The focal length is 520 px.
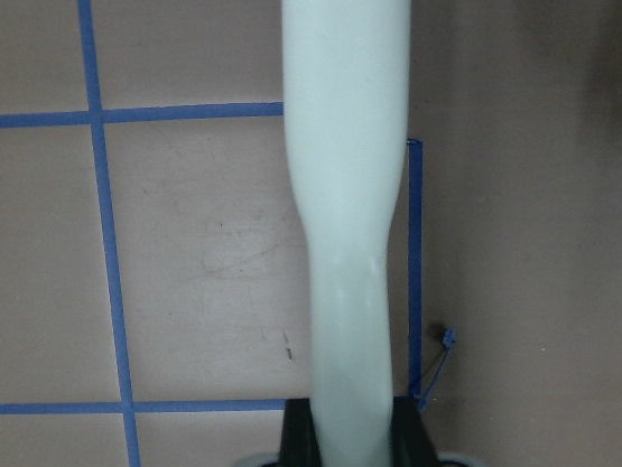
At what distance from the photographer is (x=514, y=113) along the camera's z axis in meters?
0.385

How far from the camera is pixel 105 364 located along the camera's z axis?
1.421 ft

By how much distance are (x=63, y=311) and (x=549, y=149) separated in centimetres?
40.4

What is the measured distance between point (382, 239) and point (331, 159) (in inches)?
1.05

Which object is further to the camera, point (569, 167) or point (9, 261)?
point (9, 261)

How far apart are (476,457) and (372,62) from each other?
0.397m

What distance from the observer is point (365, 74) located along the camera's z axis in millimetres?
139

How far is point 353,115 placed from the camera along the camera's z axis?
0.140m

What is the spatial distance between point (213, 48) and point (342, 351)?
1.013 ft

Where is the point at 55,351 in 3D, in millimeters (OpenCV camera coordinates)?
(-213, 98, 433)

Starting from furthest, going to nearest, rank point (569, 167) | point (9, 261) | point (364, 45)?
point (9, 261), point (569, 167), point (364, 45)

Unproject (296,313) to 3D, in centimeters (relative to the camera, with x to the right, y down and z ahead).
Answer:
(-1.2, 6.4, 41.9)

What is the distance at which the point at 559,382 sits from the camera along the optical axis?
41.9 centimetres

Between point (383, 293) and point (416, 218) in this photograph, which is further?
point (416, 218)

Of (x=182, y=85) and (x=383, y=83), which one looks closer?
(x=383, y=83)

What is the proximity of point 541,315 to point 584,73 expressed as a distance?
18.5 centimetres

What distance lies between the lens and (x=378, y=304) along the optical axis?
14.4cm

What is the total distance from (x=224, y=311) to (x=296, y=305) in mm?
59

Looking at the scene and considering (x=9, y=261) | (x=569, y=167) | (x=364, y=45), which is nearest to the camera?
(x=364, y=45)

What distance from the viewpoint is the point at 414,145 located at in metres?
0.392

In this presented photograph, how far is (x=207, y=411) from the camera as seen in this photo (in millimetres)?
437

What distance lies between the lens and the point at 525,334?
1.357 ft

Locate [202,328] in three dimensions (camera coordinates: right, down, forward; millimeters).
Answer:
(-89, 78, 424)
